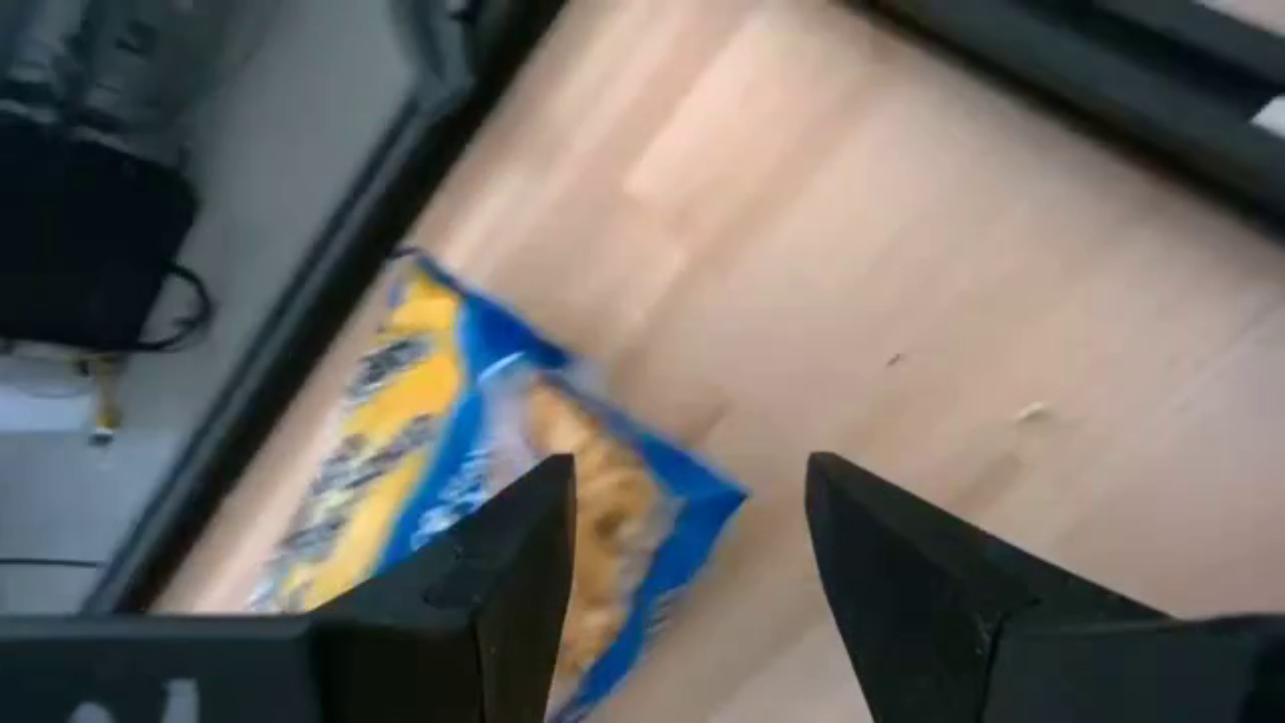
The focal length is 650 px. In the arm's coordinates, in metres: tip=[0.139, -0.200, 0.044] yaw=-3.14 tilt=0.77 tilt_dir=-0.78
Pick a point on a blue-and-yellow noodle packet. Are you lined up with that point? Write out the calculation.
Blue-and-yellow noodle packet: pixel (470, 400)
Going straight down, the gripper lands at: (821, 472)
Gap right in the picture ≈ -0.065 m
Gap up in the picture ≈ 0.017 m
Picture right, in the arm's axes = (cos(yaw), sin(yaw)) = (cos(-3.14), sin(-3.14)) = (-1.000, -0.002)
Picture up, in the arm's axes = (-sin(yaw), cos(yaw)) = (0.002, -1.000)
Move = gap right * picture right + gap up * picture up = -0.065 * (-1.000, -0.002) + 0.017 * (0.002, -1.000) = (0.065, -0.017) m
Goal = tip + move = (0.139, -0.200) + (0.065, -0.017) = (0.204, -0.217) m
Length of the move = sqrt(0.065^2 + (-0.017)^2) = 0.067 m
Lined up (within 0.02 m)? 0.067 >= 0.02, so no
